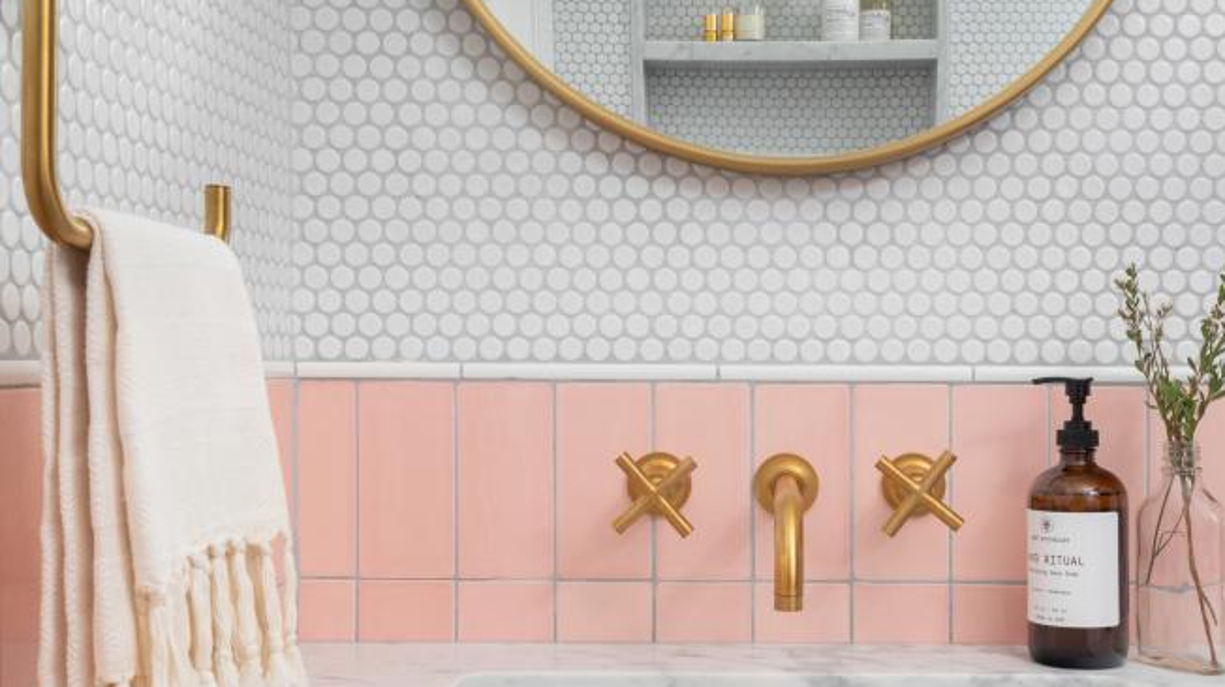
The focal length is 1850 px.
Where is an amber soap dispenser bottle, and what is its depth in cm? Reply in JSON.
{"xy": [1075, 549], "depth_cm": 133.4}
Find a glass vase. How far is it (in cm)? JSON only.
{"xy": [1182, 569], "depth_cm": 137.4}
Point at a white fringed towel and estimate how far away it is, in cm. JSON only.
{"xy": [156, 530], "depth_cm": 93.2}
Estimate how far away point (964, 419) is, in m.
1.476
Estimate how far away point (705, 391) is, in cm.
147.7
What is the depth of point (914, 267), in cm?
148.6
